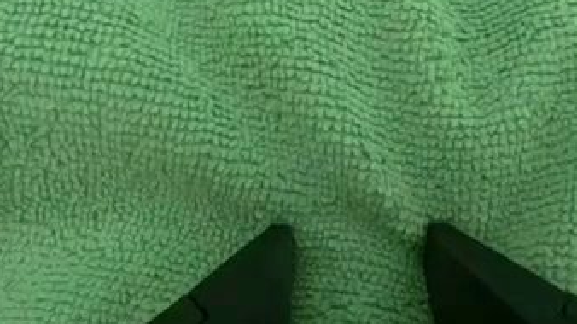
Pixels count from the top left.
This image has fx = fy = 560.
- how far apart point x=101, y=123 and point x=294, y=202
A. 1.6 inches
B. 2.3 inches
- A
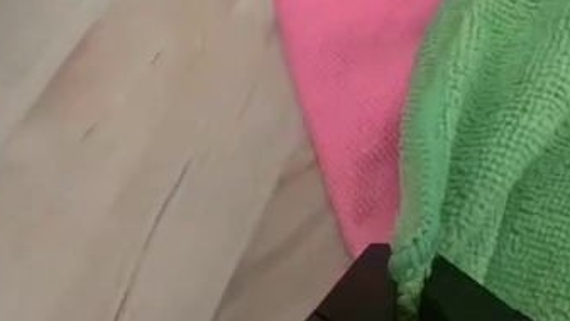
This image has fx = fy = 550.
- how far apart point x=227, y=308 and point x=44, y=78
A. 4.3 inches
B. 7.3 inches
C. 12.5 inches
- A
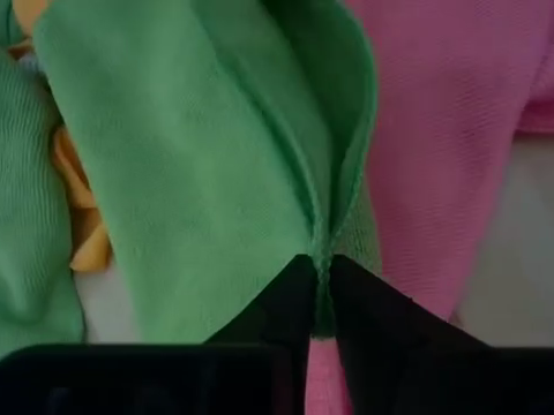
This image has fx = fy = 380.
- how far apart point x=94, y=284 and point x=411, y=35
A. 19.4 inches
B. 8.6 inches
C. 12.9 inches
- B
